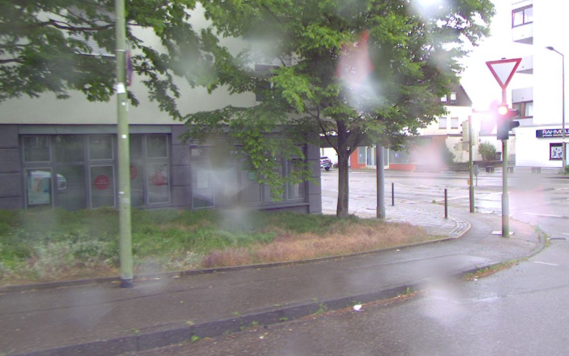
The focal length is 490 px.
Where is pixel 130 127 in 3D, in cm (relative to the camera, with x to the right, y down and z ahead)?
(-369, -116, 1191)

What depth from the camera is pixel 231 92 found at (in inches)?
521

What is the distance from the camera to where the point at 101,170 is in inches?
470

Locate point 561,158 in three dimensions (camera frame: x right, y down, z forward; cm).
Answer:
(2235, -151, 3947)

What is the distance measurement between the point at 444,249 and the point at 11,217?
25.8 ft

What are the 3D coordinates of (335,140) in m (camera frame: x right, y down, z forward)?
(1.17, -0.81, 11.27)

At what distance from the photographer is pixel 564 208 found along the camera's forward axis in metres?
18.2

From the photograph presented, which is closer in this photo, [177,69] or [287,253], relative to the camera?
[287,253]

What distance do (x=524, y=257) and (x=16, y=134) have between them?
10684mm

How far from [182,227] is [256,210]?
344 centimetres

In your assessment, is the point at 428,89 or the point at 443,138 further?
the point at 443,138

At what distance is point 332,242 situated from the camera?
27.8 feet

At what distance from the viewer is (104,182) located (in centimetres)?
1181

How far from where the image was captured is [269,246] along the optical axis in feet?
25.2

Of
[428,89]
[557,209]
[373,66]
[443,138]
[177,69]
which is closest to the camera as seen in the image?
[177,69]

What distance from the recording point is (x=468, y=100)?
55.4 meters

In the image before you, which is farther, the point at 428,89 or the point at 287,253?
the point at 428,89

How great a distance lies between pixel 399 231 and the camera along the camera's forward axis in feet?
33.4

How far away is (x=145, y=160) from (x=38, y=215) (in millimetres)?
3554

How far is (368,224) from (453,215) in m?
7.03

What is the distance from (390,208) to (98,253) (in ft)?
44.1

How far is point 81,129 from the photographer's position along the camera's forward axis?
11394 mm

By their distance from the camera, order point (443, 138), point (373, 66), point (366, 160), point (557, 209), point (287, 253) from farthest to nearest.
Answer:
1. point (366, 160)
2. point (443, 138)
3. point (557, 209)
4. point (373, 66)
5. point (287, 253)
